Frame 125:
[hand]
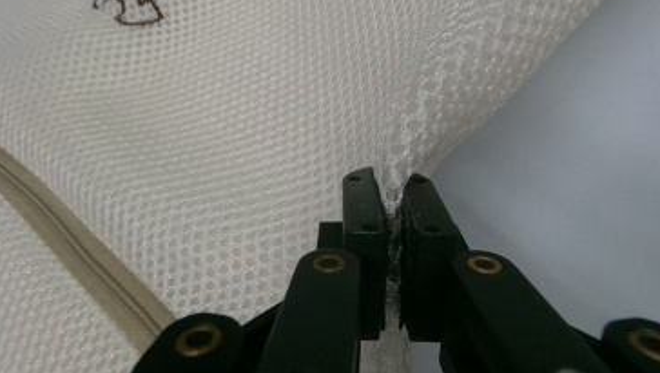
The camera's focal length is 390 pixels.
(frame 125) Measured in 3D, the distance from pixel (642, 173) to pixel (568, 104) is 31 millimeters.
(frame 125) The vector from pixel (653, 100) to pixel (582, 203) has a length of 44 millimeters.
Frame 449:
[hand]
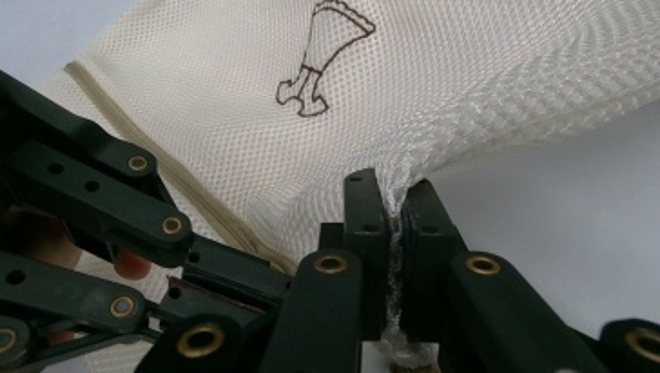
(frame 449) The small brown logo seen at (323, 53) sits 254 millimeters from the camera.
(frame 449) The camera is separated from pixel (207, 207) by 223 millimeters.
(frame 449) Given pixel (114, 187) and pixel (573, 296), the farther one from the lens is pixel (573, 296).
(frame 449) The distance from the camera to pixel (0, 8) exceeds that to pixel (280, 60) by 135 millimeters.
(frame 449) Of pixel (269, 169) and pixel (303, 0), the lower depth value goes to pixel (269, 169).
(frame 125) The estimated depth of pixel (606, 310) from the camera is 102 millimeters.
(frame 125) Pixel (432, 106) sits 102 millimeters from the camera.
